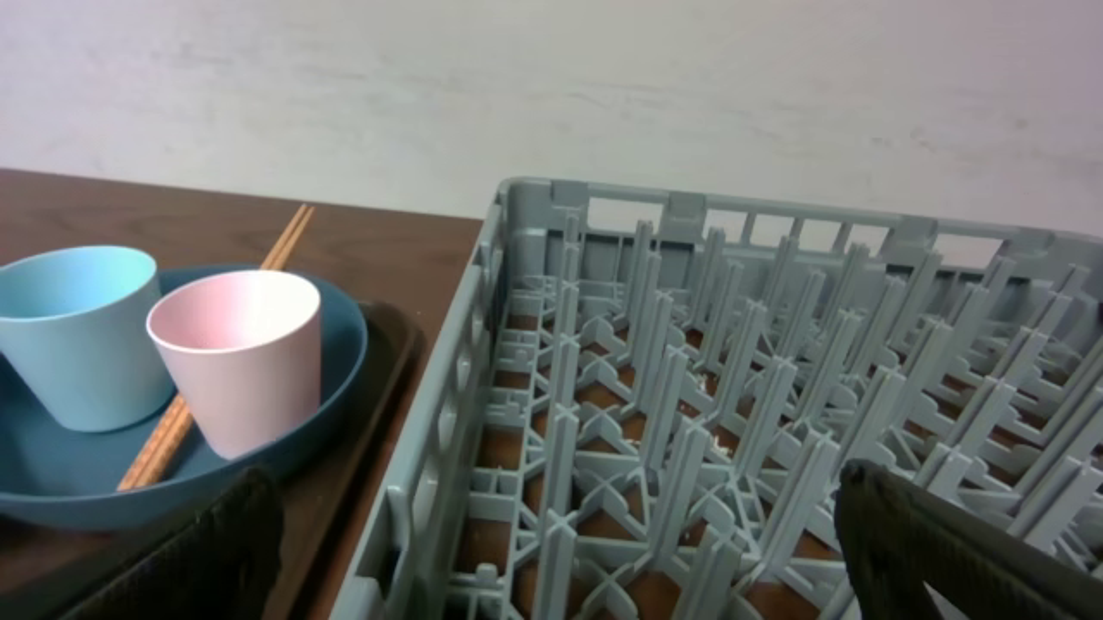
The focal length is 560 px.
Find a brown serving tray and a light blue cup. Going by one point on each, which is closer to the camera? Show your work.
Brown serving tray: pixel (40, 550), depth ≈ 25.1 cm
Light blue cup: pixel (78, 291), depth ≈ 30.3 cm
Compare the depths: 25.1 < 30.3
Answer: brown serving tray
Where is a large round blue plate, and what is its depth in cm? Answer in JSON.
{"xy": [62, 465], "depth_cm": 28.6}
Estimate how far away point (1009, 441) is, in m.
0.368
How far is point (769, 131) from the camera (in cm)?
53.2
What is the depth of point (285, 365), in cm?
26.3
